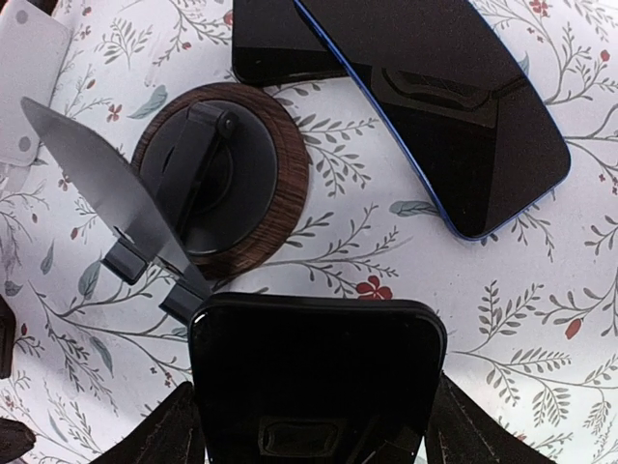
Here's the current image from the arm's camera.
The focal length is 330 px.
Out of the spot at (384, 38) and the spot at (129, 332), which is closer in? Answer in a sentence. Of the spot at (384, 38) and the spot at (129, 332), the camera is closer to the spot at (384, 38).
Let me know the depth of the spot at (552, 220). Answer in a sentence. The spot at (552, 220) is at a depth of 121 millimetres.
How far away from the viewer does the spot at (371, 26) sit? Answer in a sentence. The spot at (371, 26) has a depth from the camera of 122 millimetres.
